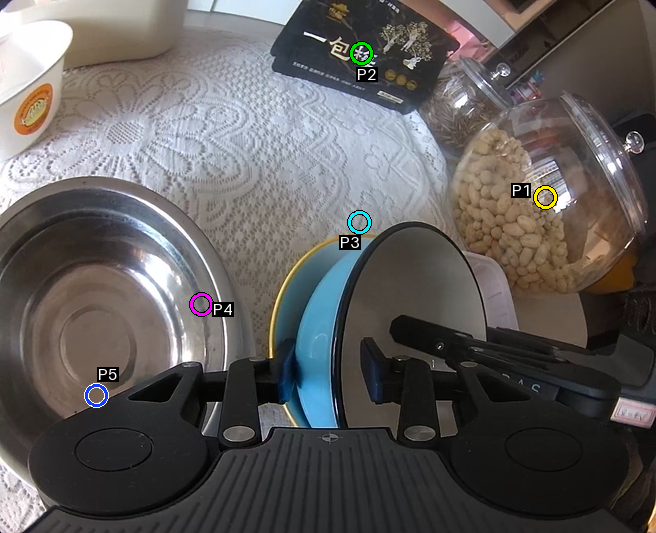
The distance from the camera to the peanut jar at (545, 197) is 0.290 m.
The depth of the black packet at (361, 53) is 0.342 m.
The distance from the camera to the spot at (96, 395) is 0.137 m.
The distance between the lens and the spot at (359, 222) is 0.302 m.
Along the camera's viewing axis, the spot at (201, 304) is 0.152 m out.
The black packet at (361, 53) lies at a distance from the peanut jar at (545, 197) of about 0.304 m.
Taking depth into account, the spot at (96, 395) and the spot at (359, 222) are 0.271 m apart.
